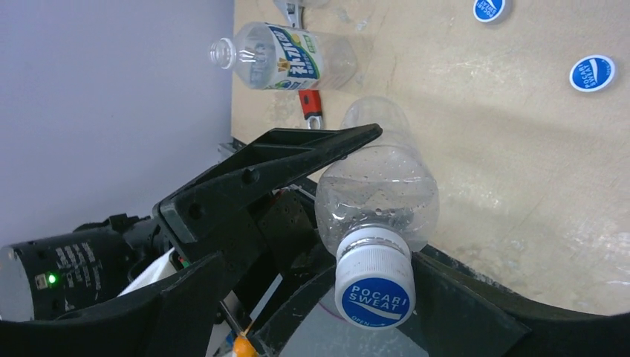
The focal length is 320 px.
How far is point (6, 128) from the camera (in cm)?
49.1
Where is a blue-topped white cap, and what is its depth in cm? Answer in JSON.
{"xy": [374, 288], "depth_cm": 11.1}
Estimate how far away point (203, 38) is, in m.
0.636
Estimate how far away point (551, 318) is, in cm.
6.2
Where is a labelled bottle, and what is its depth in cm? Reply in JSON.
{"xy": [377, 200], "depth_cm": 15.7}
